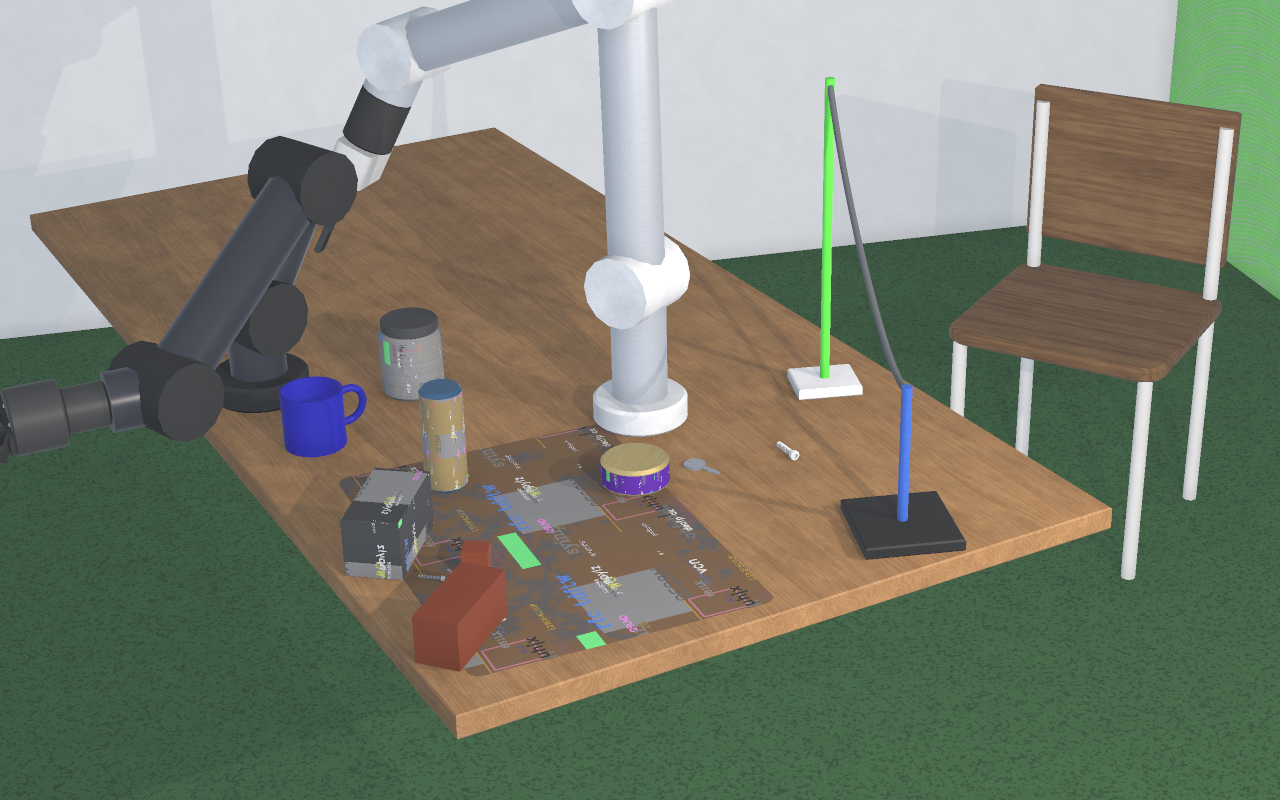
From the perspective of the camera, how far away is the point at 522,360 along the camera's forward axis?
292.3 cm

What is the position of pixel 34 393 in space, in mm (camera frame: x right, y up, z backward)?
(-721, 8, -2496)

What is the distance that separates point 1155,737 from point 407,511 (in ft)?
5.90

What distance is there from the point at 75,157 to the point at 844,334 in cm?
196.8

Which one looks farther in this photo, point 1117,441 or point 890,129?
point 890,129

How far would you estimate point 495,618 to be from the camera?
7.480ft

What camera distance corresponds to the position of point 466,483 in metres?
2.58

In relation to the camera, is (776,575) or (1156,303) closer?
(776,575)

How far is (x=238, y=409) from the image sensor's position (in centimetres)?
278.6

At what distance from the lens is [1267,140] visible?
5.37m

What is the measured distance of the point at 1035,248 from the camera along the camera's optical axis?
4.41m

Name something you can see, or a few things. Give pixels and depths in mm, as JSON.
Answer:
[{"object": "can", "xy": [635, 469], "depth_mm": 2541}, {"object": "box", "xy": [387, 523], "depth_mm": 2354}]

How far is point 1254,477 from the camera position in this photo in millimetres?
4534

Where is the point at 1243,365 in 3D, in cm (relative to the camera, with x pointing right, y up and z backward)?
(145.4, 8.3, -505.2)

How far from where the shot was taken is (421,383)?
2.80 m

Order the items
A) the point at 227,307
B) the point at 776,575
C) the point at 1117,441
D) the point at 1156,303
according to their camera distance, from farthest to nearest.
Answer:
the point at 1117,441, the point at 1156,303, the point at 227,307, the point at 776,575

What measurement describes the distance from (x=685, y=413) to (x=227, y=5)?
9.256 ft

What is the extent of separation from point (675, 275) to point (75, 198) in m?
3.00
